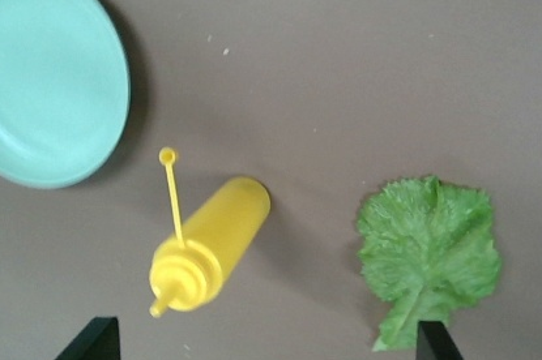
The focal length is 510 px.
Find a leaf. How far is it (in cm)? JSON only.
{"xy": [429, 256], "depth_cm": 41.4}
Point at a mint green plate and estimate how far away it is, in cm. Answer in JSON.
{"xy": [31, 73], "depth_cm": 46.8}
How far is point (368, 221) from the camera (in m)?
0.429
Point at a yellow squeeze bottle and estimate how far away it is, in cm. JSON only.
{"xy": [193, 262], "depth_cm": 30.9}
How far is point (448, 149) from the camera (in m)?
0.408
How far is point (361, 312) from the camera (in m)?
0.455
